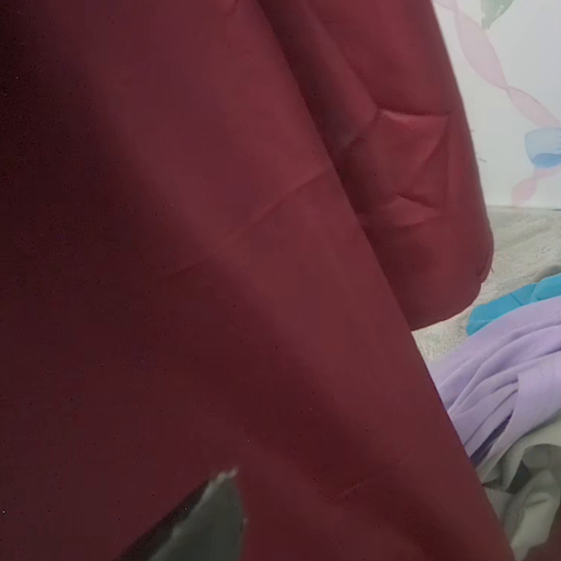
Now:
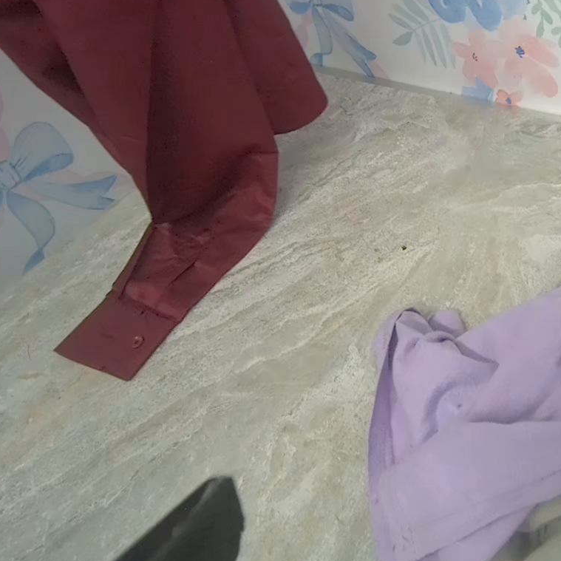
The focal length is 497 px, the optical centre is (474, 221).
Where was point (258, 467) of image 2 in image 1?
out of view
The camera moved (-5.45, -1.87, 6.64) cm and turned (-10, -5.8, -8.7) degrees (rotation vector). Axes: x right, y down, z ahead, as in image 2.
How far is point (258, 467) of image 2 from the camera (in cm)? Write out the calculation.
Match in image 1: out of view, so can't triangulate
Depth: about 37.6 cm
